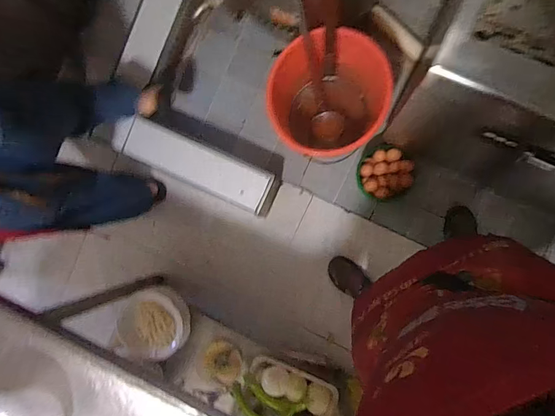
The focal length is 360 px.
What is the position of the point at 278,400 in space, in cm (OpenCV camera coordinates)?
(0.3, 58.9, 106.7)

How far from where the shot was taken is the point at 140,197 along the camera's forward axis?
54.89 inches

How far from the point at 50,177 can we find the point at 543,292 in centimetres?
96.6

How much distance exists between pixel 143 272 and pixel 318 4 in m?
1.123

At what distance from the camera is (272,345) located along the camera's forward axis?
1.394 metres

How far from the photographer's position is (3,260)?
1358 mm

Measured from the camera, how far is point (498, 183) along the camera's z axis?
1322mm

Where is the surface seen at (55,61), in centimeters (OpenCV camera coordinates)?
(-76.5, -49.9, 128.7)

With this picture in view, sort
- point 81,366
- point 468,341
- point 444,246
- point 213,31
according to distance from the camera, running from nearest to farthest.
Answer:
point 468,341 < point 81,366 < point 444,246 < point 213,31

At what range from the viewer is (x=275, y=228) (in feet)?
4.614

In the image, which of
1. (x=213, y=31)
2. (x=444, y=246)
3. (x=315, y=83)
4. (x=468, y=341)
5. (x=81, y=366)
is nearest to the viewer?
(x=468, y=341)

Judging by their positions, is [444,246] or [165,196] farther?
[165,196]

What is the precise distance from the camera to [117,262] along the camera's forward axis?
4.712 ft

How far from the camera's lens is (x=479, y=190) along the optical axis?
133.8cm

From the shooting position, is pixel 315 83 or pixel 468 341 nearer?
pixel 468 341

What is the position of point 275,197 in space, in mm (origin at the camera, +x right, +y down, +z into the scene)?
(-6, -36, 1393)

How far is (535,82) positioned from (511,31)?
15.2 centimetres

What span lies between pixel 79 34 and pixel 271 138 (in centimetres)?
78.4

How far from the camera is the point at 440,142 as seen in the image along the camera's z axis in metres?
1.311

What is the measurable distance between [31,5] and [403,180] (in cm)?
130.1

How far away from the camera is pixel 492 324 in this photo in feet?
1.222

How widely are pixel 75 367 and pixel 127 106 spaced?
95.2 centimetres

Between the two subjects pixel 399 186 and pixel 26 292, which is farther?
pixel 26 292
